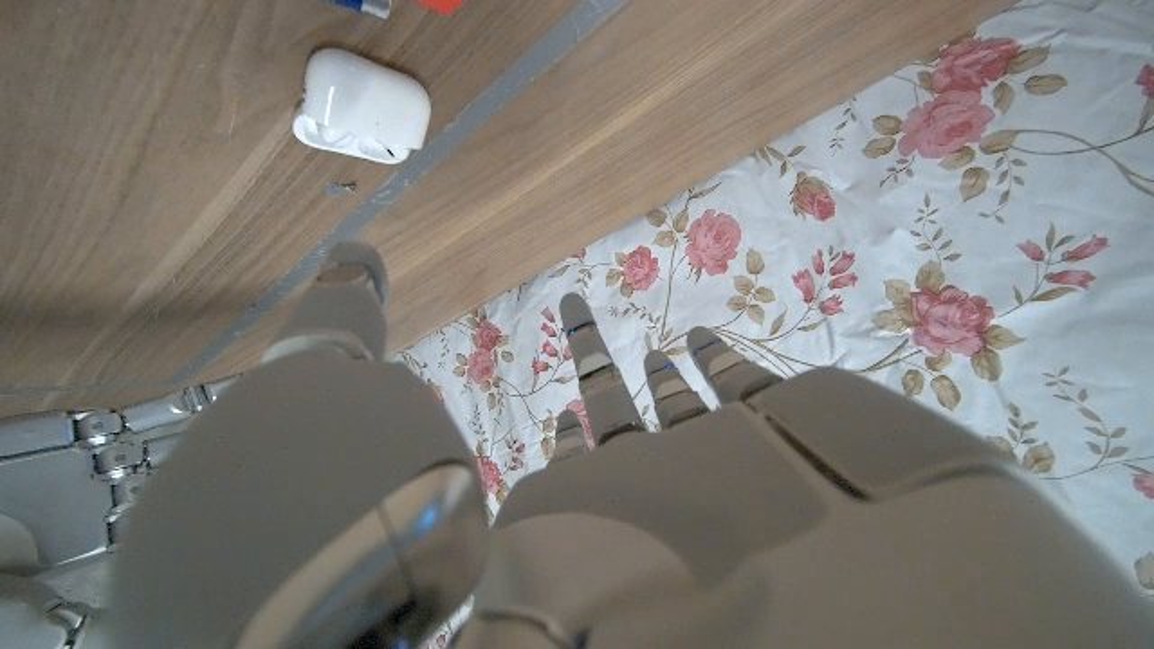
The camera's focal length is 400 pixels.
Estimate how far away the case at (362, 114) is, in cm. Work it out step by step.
Actual size ≈ 4.7 cm
Edges: (353, 155), (374, 62)
Size in pixels = √((374 − 353)² + (155 − 62)²) = 95 px
Depth = focal length × actual size ÷ size in pixels = 400 × 4.7 ÷ 95 = 19.8 cm
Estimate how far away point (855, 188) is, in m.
0.379
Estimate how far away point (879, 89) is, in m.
0.372
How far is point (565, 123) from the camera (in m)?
0.288
